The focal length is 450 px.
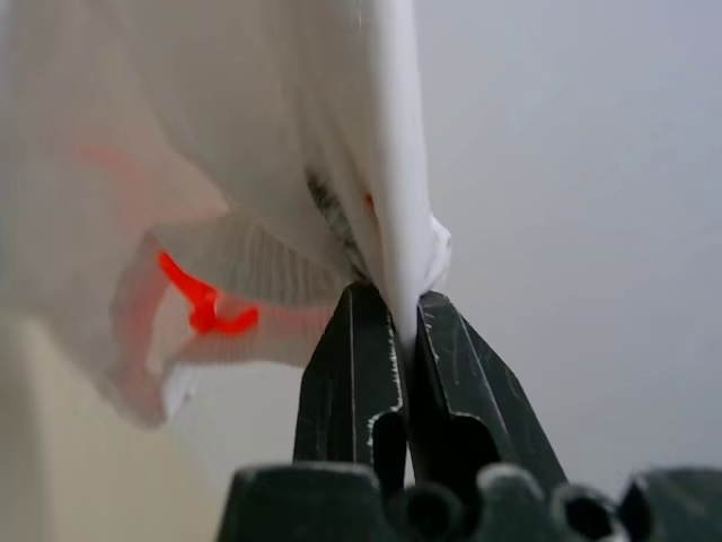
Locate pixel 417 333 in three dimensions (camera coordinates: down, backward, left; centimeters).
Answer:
(1.1, -7.1, -1.0)

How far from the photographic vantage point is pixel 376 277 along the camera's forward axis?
74 mm

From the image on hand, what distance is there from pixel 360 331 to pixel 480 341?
1.9cm

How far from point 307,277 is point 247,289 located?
21mm

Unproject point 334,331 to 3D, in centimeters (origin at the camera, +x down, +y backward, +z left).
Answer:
(1.0, -7.0, 0.3)

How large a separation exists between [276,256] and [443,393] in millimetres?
59

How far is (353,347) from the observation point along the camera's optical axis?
0.066 meters

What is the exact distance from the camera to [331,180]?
79 millimetres

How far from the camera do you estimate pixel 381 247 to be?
0.234 ft

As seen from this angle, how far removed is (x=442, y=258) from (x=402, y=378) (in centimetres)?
2.4

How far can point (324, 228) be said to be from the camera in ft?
0.288

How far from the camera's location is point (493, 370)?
0.066m

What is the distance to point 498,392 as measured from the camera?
0.207 ft

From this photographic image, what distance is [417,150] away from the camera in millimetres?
64

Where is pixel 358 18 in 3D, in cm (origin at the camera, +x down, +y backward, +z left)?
(-3.2, -5.9, 0.0)

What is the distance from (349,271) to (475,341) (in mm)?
26

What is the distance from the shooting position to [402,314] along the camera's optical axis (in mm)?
71

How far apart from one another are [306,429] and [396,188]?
0.036 metres
